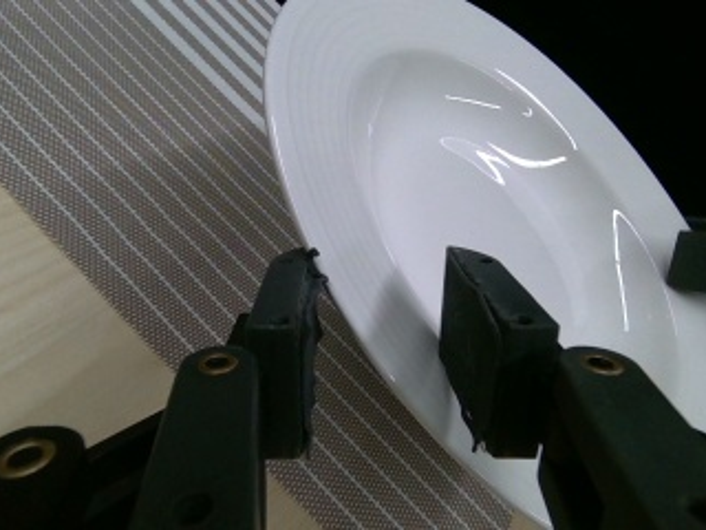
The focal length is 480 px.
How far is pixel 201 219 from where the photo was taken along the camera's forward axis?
24.6 cm

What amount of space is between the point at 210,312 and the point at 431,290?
0.366ft

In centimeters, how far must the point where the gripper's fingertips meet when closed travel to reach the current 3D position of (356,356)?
14.0

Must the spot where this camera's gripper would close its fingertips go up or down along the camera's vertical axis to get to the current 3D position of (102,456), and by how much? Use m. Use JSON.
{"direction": "down", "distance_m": 0.018}

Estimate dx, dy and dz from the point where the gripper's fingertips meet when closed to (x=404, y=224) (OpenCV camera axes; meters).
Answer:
(0.011, -0.022, 0.052)

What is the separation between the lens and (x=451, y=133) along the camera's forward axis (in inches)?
7.90

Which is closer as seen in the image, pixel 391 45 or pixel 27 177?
pixel 391 45

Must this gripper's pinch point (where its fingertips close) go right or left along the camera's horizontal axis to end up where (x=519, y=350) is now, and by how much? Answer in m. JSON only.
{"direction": "right", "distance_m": 0.019}

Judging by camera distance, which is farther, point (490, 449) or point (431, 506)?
point (431, 506)

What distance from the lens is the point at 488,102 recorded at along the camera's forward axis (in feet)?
0.681

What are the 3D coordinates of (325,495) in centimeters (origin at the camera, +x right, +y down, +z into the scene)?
(-1.2, 9.6, 19.9)

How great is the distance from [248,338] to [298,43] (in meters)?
0.097

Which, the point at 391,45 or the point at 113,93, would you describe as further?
the point at 113,93

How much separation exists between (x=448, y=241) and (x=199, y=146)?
0.553ft

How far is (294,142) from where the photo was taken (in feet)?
0.377

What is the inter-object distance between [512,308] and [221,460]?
0.168ft

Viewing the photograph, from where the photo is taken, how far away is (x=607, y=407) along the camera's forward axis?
6.1cm

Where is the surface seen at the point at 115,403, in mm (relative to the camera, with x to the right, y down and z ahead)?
(-89, 52, 178)

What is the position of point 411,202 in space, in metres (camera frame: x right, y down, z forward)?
(0.021, -0.023, 0.173)

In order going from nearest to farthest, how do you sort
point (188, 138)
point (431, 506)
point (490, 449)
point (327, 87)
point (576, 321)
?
point (490, 449) < point (327, 87) < point (576, 321) < point (431, 506) < point (188, 138)

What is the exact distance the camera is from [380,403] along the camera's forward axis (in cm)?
24.0

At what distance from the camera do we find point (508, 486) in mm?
96

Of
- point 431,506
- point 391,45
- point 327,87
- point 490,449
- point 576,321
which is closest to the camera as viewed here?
point 490,449

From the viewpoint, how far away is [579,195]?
0.723ft

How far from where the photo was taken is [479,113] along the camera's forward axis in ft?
0.679

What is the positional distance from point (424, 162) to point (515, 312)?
0.388 ft

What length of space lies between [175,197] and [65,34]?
0.125 metres
